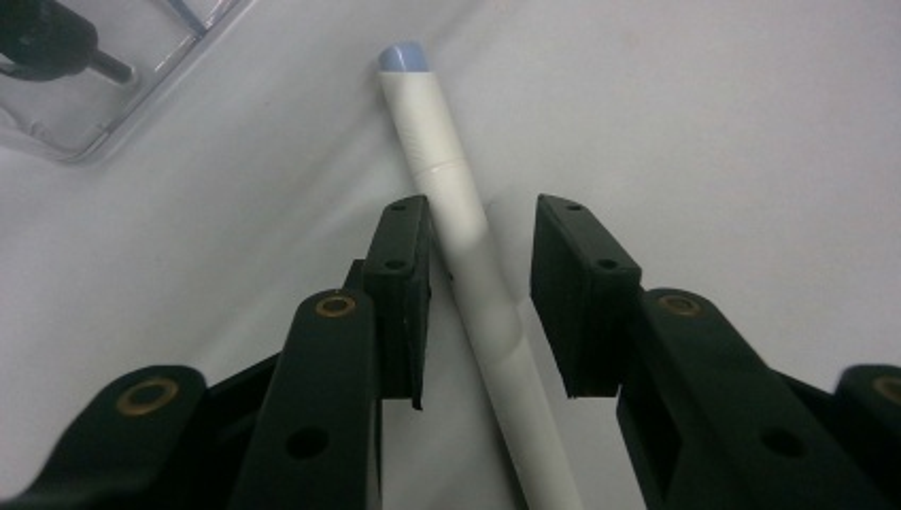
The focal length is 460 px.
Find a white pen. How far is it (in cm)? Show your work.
Location: (426, 117)
Opposite edges: (453, 289), (503, 272)
Size in pixels = √((503 − 453)² + (289 − 272)²) = 53 px
True size ≈ 1.2 cm
Distance = focal length × true size ÷ size in pixels = 460 × 1.2 ÷ 53 = 10.4 cm
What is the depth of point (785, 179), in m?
0.124
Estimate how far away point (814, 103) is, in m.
0.125
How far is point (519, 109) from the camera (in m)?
0.115
